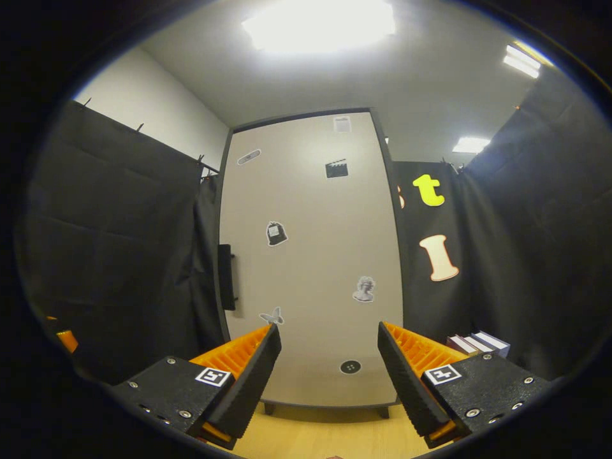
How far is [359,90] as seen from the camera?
1813 millimetres

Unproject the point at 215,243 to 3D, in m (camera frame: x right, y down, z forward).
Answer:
(-0.208, 0.034, 0.434)

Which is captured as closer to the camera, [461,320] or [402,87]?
[461,320]

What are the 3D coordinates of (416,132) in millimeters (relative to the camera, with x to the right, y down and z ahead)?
(1647, -1715, 2463)

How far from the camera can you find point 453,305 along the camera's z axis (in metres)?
0.846

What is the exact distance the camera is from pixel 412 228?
118.4 centimetres

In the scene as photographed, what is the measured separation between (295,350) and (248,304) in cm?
14.7

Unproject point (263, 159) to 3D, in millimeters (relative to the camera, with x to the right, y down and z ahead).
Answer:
(-104, -189, 452)

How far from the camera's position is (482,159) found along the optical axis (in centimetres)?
71.2

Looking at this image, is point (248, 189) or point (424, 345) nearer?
point (424, 345)

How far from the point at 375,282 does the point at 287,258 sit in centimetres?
17.5

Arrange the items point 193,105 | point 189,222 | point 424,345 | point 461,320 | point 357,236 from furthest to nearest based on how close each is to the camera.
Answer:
point 193,105 > point 189,222 > point 461,320 > point 357,236 > point 424,345

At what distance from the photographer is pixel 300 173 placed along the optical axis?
419mm

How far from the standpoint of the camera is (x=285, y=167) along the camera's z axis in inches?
17.01

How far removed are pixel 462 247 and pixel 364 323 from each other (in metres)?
0.996

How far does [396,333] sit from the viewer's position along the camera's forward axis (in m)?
0.120

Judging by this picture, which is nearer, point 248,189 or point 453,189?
point 248,189

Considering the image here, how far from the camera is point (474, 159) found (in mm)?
785

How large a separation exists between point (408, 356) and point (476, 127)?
11.870 ft

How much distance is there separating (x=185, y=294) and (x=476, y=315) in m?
1.709

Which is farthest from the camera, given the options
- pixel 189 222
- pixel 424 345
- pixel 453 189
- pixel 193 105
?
pixel 193 105

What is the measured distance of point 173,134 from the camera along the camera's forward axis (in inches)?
59.11

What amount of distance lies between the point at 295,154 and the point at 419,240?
1.047m
